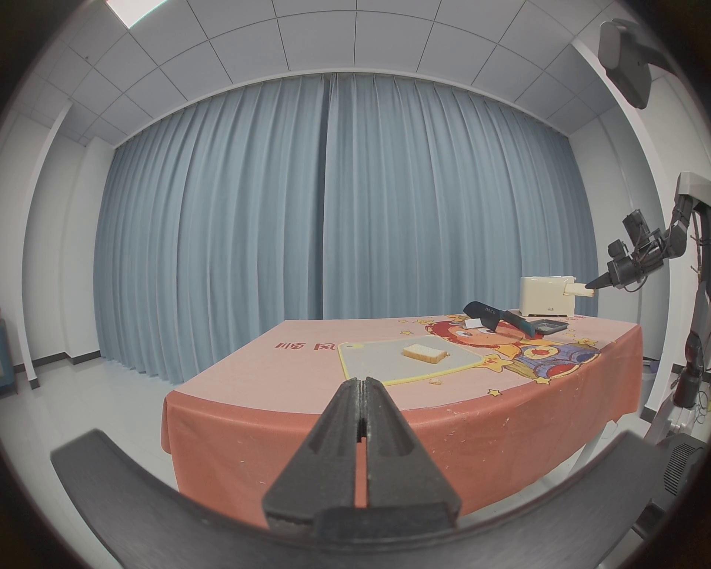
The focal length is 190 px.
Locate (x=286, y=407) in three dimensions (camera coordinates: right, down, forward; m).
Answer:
(-0.085, 0.151, 0.205)

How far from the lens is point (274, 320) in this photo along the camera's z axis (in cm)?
125.8

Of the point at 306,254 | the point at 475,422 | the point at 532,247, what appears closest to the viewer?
the point at 475,422

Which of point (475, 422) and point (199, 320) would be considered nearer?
point (475, 422)

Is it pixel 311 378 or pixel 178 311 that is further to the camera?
pixel 178 311

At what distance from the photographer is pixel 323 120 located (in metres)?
1.236

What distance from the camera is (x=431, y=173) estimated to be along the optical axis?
4.167 ft

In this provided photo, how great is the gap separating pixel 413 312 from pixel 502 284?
31.41 inches

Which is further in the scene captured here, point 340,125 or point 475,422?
point 340,125

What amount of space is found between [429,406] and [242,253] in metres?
1.441

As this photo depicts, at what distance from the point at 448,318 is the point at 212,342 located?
5.174 ft

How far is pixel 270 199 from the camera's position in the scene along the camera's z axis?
1234 mm

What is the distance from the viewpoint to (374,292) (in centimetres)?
128.4

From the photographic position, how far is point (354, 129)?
1.222 m

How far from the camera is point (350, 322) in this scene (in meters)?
0.712

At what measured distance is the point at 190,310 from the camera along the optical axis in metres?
1.236

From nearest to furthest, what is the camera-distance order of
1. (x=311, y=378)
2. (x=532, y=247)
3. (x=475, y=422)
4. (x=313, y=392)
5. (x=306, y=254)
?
(x=475, y=422) → (x=313, y=392) → (x=311, y=378) → (x=306, y=254) → (x=532, y=247)

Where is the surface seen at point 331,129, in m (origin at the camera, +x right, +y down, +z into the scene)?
(-0.179, -1.172, 1.219)

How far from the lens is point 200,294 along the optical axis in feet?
4.052

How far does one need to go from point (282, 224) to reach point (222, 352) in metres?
1.067

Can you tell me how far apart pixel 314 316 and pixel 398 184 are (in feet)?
3.558

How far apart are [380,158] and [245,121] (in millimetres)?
1222

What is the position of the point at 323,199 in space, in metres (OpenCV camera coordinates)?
(-0.218, -0.578, 1.238)
